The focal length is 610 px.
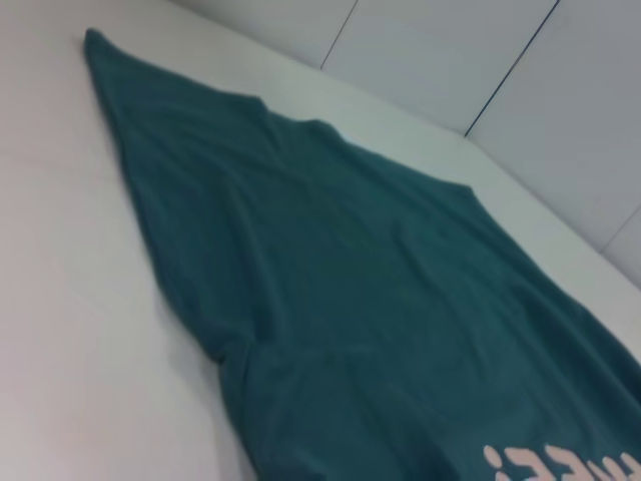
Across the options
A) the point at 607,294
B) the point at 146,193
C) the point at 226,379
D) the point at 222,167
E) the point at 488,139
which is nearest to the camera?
the point at 226,379

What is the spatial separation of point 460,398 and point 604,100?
83.7cm

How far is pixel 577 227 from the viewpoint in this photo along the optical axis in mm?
1041

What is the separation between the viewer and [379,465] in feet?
0.928

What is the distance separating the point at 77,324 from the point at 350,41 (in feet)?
2.849

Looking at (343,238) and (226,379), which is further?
(343,238)

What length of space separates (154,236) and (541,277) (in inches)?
18.66

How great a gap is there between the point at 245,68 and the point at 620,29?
0.658 m

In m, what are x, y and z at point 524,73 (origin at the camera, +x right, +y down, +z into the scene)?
(0.401, -0.326, 1.171)

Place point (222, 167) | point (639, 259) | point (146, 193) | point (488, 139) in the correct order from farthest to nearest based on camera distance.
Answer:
point (488, 139), point (639, 259), point (222, 167), point (146, 193)

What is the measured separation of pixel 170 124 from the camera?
1.646ft

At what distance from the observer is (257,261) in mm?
380

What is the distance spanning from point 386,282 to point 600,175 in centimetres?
71.3

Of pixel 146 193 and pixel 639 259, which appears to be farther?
pixel 639 259

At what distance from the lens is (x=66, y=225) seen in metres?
0.322

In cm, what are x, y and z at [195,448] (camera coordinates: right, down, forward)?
(-4.7, 8.2, 24.6)

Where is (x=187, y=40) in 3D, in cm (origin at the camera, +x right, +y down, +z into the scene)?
(-15.5, -25.2, 75.8)

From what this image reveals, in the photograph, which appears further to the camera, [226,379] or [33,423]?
[226,379]

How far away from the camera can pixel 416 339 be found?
41.3cm

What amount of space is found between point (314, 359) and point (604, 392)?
294mm

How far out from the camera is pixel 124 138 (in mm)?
435

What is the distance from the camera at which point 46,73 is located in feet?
1.531

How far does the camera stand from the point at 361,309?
1.338 ft
